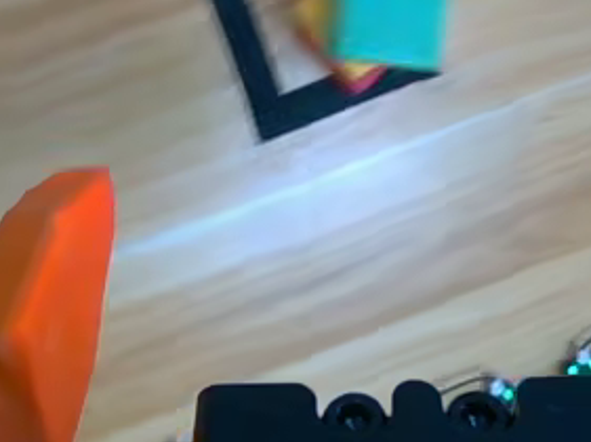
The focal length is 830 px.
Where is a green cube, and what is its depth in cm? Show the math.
Pixel: (388, 22)
Opposite edges: (338, 5), (445, 15)
Apparent size = √((445 - 338)² + (15 - 5)²) = 107 px
Actual size ≈ 4.3 cm
Depth = focal length · actual size / apparent size = 830 · 4.3 / 107 = 33.4 cm
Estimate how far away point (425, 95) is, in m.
0.438
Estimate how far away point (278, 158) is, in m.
0.432
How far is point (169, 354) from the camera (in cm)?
43.7
